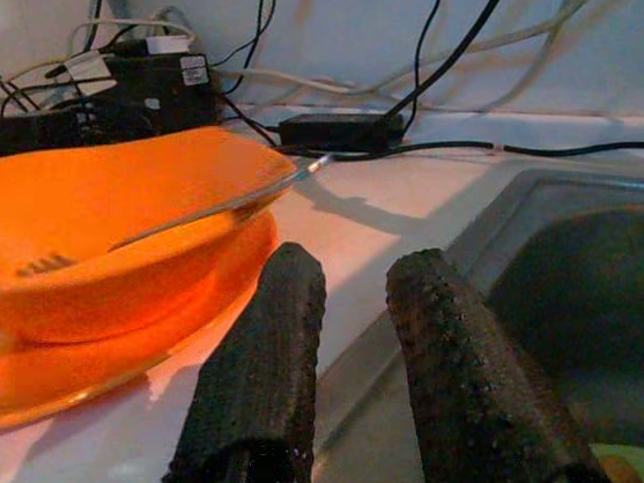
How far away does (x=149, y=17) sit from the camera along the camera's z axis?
2.233 ft

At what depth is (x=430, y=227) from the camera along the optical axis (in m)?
0.309

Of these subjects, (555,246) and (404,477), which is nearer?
(404,477)

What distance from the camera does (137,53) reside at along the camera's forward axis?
57.1 centimetres

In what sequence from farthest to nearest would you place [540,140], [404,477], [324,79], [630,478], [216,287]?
[324,79]
[540,140]
[630,478]
[216,287]
[404,477]

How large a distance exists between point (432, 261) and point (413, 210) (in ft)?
0.819

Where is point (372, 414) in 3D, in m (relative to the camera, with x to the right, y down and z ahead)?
(0.017, 0.060, 0.160)

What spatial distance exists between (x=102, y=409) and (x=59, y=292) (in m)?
0.048

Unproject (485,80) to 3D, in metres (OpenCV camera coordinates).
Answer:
(0.157, -0.155, 0.438)

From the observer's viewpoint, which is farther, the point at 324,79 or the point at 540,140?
the point at 324,79

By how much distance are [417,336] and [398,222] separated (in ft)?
0.797

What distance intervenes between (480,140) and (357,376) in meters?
0.343

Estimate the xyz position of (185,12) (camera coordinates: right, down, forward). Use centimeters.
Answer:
(-18.8, -31.6, 62.8)

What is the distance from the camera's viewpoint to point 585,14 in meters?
0.369

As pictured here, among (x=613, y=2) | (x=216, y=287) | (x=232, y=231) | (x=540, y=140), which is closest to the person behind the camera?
(x=232, y=231)

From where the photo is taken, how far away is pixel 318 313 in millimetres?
84

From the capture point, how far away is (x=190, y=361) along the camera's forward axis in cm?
19.5

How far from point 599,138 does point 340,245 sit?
0.273 m

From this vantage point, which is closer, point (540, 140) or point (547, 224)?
point (547, 224)

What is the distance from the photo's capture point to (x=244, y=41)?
58.1 cm

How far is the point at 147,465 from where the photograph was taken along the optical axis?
152 mm

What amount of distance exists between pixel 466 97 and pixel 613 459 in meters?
0.329

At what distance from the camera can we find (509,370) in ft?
0.207
